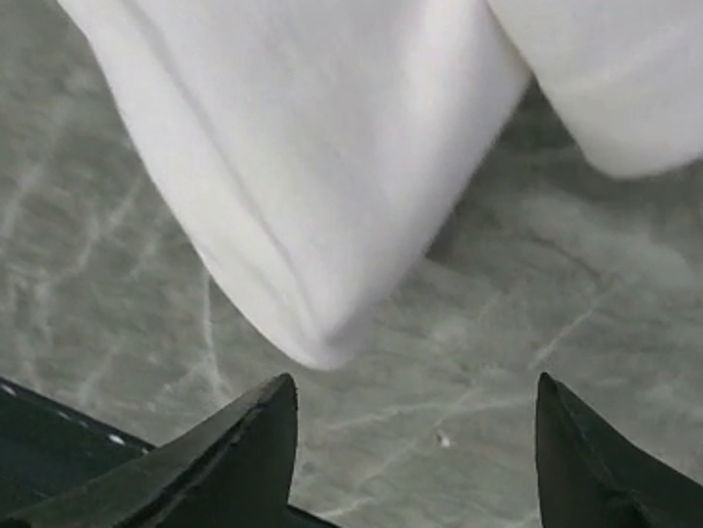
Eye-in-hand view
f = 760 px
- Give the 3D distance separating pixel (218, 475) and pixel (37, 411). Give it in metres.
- About 0.269 m.
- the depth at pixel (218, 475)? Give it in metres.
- Estimated at 0.101 m.
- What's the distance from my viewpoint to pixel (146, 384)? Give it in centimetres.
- Maybe 30.4 cm.
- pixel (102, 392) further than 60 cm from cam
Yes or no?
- no
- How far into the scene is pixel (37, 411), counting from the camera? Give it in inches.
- Maybe 13.4 in.
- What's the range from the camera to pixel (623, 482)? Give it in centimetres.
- Estimated at 8.8 cm.
